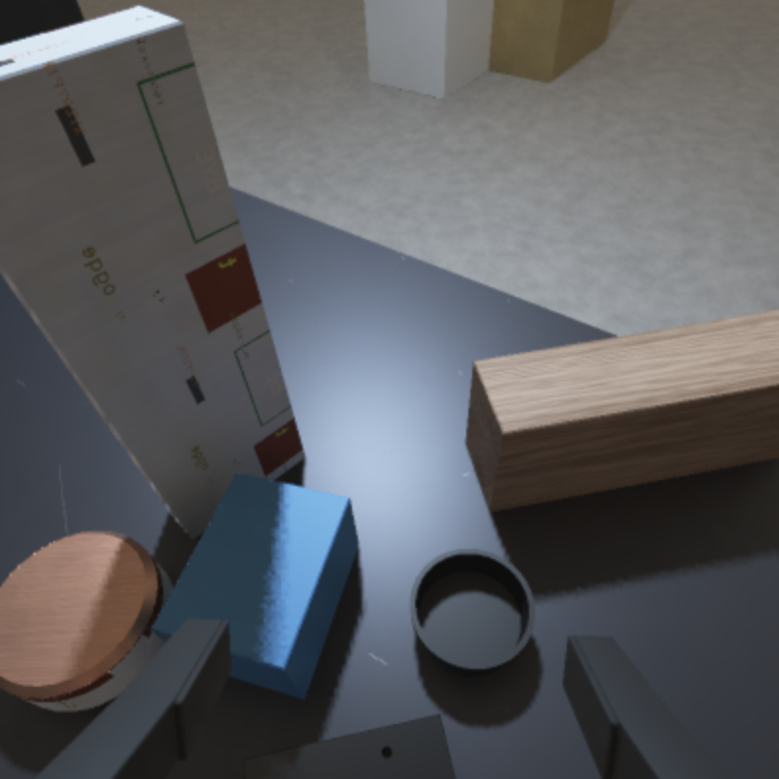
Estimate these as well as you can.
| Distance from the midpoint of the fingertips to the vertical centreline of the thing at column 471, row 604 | 0.08 meters |
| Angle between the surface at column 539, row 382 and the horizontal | 0° |
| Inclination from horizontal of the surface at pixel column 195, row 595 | 0° |
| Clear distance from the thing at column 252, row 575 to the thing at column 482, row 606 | 0.04 meters |
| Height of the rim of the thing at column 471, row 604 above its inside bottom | 0.02 meters |
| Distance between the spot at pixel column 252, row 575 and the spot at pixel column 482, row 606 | 0.12 meters |
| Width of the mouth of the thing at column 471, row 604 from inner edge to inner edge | 0.06 meters |
